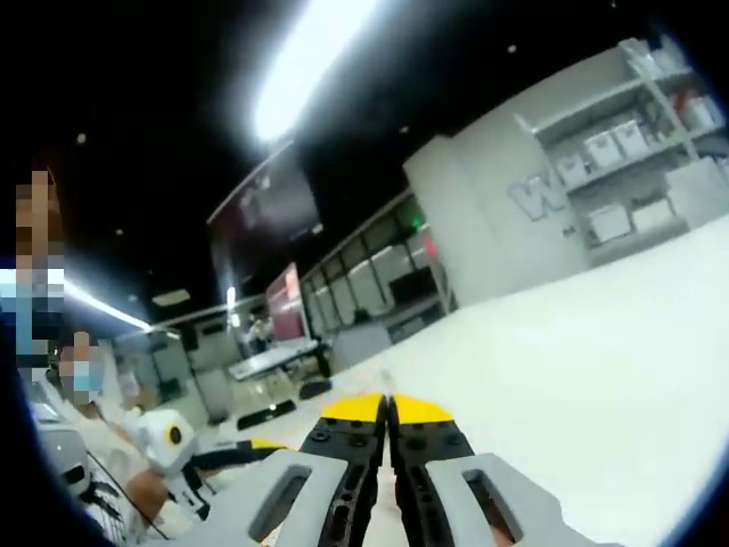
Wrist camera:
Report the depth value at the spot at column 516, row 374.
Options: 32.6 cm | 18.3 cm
32.6 cm
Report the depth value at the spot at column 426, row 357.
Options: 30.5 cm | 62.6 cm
62.6 cm
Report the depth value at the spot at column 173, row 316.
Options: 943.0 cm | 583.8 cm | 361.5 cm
361.5 cm
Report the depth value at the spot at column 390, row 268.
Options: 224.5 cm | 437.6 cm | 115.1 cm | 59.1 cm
437.6 cm
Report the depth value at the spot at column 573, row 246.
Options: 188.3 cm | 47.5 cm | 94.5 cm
188.3 cm
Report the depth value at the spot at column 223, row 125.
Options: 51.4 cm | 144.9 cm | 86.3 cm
144.9 cm
